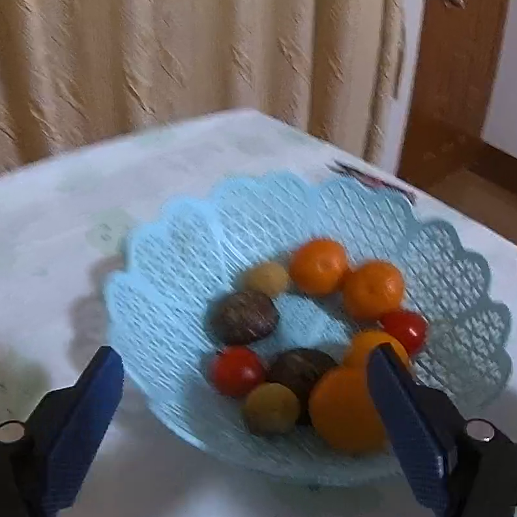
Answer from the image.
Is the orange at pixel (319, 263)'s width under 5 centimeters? yes
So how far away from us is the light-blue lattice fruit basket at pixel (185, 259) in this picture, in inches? around 9.9 inches
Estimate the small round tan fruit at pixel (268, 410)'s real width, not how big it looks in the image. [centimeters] around 2.6 centimeters
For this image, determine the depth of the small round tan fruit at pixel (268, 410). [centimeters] around 16.9 centimeters
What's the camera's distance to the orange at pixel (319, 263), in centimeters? around 24.6 centimeters
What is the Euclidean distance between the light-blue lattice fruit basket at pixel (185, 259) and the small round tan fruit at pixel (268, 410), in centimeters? around 11.6 centimeters
